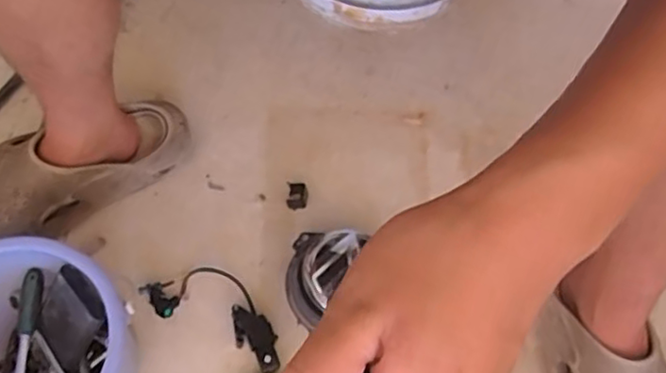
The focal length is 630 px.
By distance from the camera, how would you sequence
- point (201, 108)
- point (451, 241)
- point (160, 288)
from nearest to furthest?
point (451, 241), point (160, 288), point (201, 108)

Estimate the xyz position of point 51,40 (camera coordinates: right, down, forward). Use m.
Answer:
(-0.213, -0.110, 0.478)

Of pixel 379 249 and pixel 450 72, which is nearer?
pixel 379 249

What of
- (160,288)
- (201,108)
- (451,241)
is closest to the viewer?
(451,241)

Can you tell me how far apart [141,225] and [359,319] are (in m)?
0.600

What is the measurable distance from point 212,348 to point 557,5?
695 mm

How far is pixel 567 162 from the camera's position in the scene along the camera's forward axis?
21.7cm

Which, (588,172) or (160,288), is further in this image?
(160,288)

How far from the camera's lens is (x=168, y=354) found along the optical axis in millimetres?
699

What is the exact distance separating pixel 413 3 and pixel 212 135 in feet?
1.041

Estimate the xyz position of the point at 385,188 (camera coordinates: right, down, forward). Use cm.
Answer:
(6.7, 0.3, 80.8)

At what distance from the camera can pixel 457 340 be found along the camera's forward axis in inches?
8.01

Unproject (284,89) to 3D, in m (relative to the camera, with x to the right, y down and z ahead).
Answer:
(-0.066, -0.132, 0.858)

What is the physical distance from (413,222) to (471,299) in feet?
0.108

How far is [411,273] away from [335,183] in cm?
59.6

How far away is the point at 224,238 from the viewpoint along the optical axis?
2.482 feet

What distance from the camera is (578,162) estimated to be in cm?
21.7

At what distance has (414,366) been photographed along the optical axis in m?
0.200

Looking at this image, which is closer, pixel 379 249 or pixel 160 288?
pixel 379 249

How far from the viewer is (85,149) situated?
67.1 centimetres

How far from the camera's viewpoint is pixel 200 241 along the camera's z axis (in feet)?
2.476

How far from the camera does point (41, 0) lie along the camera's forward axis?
16.98 inches

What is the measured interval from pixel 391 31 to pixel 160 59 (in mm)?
320
